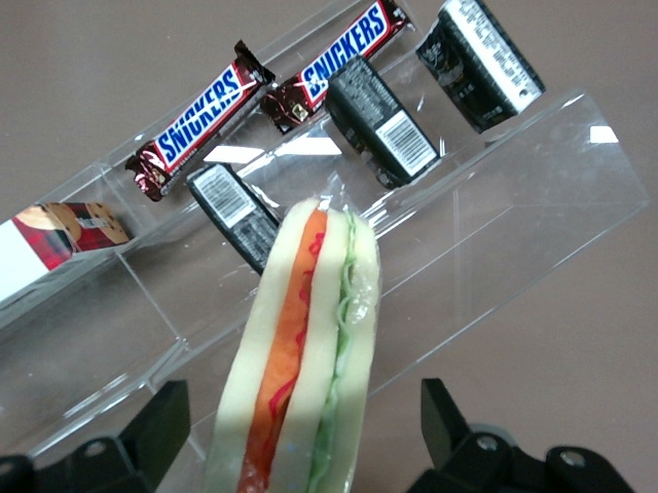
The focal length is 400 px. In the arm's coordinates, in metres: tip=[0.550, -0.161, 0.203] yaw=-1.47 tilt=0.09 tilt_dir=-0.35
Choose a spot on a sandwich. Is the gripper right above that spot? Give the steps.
Sandwich: at (289, 420)
Going straight down, the gripper lands at: (308, 383)
Error right in the image ≈ -0.006 m
Error up in the image ≈ -0.005 m
Image right, in the arm's axes = (cos(yaw), sin(yaw)) = (cos(-1.47), sin(-1.47)) = (0.101, -0.995)
Image up, in the arm's axes = (-sin(yaw), cos(yaw)) = (0.995, 0.101)
Move = error right × image right + error up × image up = -0.006 × (0.101, -0.995) + (-0.005) × (0.995, 0.101) = (-0.006, 0.005) m
Goal = tip + move = (0.550, -0.161) + (-0.006, 0.005) = (0.544, -0.156) m
Length of the move = √((-0.006)² + 0.005²) = 0.008 m
Lined up (within 0.02 m)? 0.008 < 0.02, so yes
